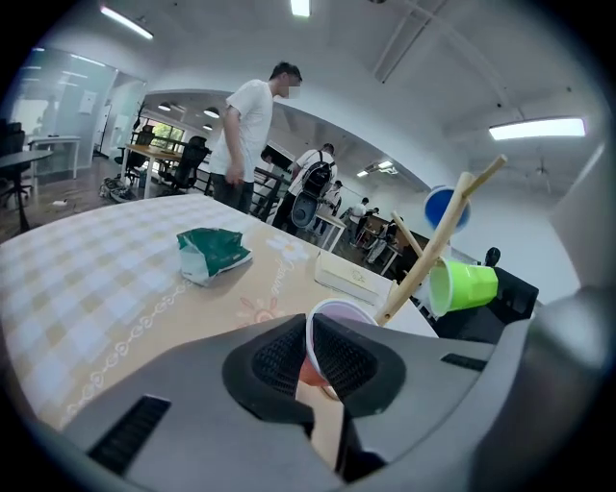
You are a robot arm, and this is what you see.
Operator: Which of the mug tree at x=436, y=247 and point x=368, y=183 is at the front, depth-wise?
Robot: The mug tree at x=436, y=247.
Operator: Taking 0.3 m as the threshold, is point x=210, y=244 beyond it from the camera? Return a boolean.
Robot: False
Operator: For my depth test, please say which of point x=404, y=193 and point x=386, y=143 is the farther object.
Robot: Point x=404, y=193.
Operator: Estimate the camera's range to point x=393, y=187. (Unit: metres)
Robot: 4.55 m.
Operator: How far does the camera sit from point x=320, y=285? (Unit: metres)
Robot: 0.41 m.
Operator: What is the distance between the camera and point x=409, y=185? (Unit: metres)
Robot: 4.18 m.
